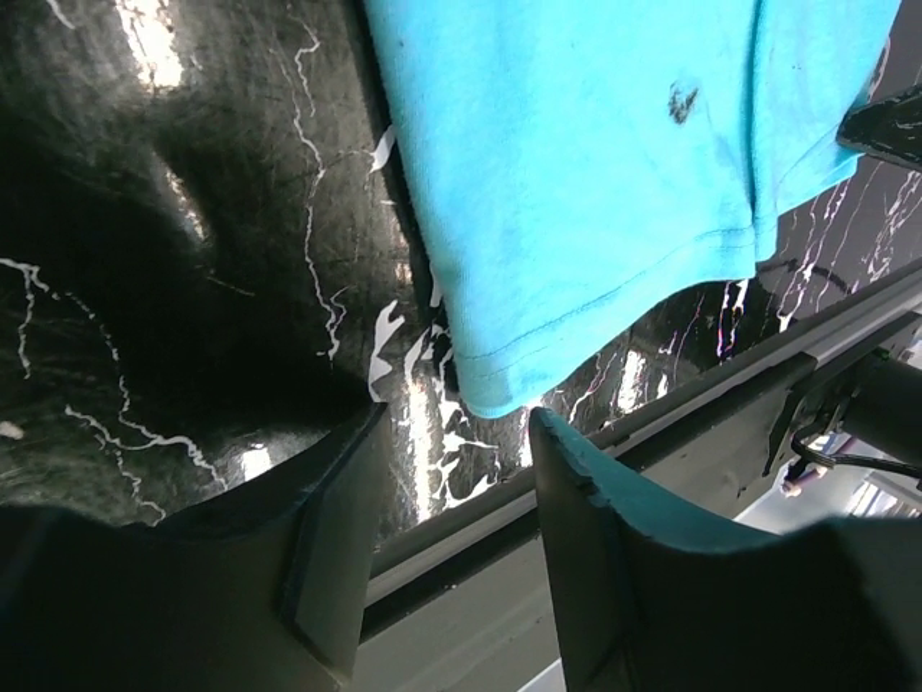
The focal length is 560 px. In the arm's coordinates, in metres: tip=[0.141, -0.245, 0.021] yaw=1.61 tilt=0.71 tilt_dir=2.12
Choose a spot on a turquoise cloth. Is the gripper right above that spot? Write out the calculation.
Turquoise cloth: at (607, 154)
Where the gripper would land: (423, 396)
Error right in the image ≈ 0.056 m
Error up in the image ≈ 0.061 m
Image right, in the arm's axes = (cos(yaw), sin(yaw)) = (cos(1.61), sin(1.61)) = (-0.039, 0.999)
Image up, in the arm's axes = (-sin(yaw), cos(yaw)) = (-0.999, -0.039)
Move = error right * image right + error up * image up = 0.056 * (-0.039, 0.999) + 0.061 * (-0.999, -0.039) = (-0.063, 0.054) m
Target = tip + move = (0.141, -0.245) + (-0.063, 0.054) = (0.078, -0.191) m
Length of the move = sqrt((-0.063)^2 + 0.054^2) = 0.083 m
Lined up (within 0.02 m)? 0.083 >= 0.02, so no
